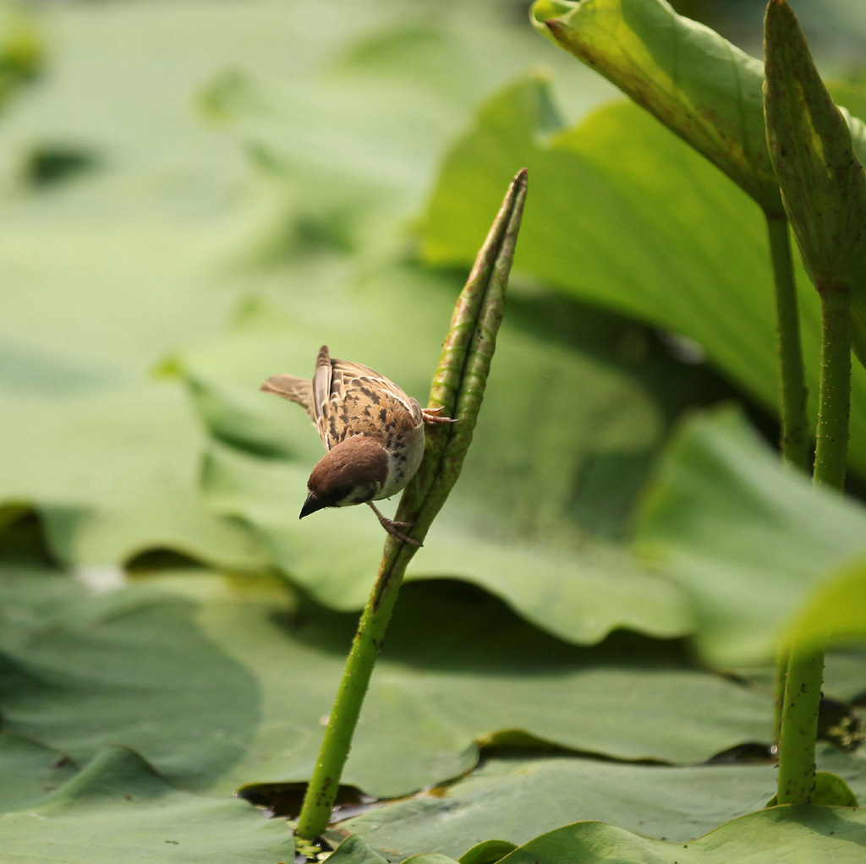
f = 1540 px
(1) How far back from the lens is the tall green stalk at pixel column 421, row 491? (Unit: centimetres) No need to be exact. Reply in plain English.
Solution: From the viewpoint of this photo, the tall green stalk at pixel column 421, row 491 is 49 cm away.
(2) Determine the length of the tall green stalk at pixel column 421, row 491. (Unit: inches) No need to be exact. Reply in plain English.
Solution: The actual length of the tall green stalk at pixel column 421, row 491 is close to 9 in.
